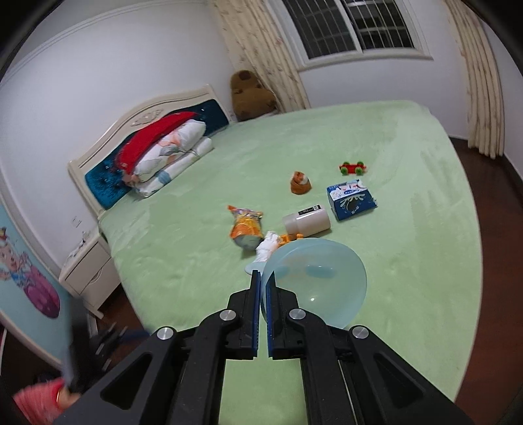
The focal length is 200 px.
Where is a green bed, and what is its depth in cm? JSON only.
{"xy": [409, 277], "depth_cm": 21.2}
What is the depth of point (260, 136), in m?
1.17
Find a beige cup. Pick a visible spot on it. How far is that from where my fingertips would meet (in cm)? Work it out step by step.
Where the fingertips would meet: at (265, 282), depth ≈ 12.9 cm
Beige cup: at (307, 220), depth ≈ 33.4 cm
Ahead = object depth − fingertip depth = 33.4 − 12.9 = 20.5 cm
Right of the fingertips ≈ 7.3 cm
Down from the fingertips ≈ -4.7 cm
Total distance = √(ahead² + right² + down²) = √(20.5² + 7.3² + (-4.7)²) = 22.3 cm
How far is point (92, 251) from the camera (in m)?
1.05
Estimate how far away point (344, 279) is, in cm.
13.2
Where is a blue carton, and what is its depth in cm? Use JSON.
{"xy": [351, 199], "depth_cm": 33.1}
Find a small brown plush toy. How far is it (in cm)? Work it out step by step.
Location: (300, 183)
Edges: (301, 171), (301, 195)
Size in the image = 195 − 171 = 24 px
Physical size ≈ 5.7 cm
Distance = focal length × physical size / size in the image = 200 × 5.7 / 24 = 47.5 cm
